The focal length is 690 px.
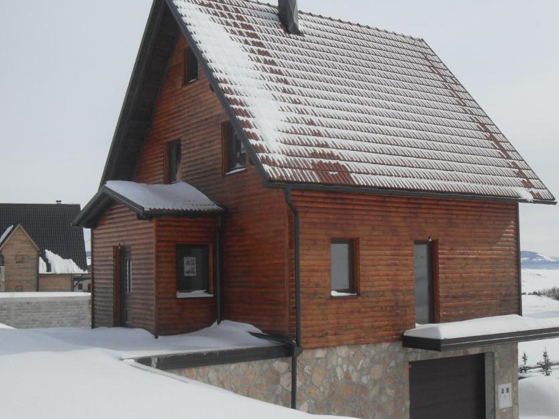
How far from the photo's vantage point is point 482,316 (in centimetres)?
1632

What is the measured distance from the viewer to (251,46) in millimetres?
15497

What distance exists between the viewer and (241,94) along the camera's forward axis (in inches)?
545

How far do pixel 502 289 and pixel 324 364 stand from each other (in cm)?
590

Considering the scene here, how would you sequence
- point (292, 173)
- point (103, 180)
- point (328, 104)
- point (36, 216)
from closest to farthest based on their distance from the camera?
1. point (292, 173)
2. point (328, 104)
3. point (103, 180)
4. point (36, 216)

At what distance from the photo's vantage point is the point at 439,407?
15.7 metres

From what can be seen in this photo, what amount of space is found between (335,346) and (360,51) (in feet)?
27.2

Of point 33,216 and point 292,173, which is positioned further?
point 33,216

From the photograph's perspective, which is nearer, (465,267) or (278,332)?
(278,332)

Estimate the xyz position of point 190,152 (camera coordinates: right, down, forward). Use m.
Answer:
(-2.07, -1.32, 16.06)

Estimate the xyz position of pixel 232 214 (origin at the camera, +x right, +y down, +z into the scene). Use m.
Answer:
(-0.98, 0.10, 14.40)

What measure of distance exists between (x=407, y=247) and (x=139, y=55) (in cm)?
772

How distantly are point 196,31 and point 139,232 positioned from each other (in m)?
4.41

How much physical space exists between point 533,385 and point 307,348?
11291 millimetres

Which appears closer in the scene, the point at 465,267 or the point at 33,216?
the point at 465,267

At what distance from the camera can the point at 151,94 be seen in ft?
57.1

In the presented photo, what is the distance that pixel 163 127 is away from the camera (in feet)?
56.3

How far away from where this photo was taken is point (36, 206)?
45341 millimetres

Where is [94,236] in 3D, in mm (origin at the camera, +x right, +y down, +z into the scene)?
(-4433, 658, 16527)

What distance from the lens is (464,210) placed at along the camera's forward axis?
16.2 m

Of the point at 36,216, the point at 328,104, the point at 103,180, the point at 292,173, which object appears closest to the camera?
the point at 292,173

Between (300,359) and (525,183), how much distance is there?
8.08 meters

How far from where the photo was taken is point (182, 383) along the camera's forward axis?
9.62 meters
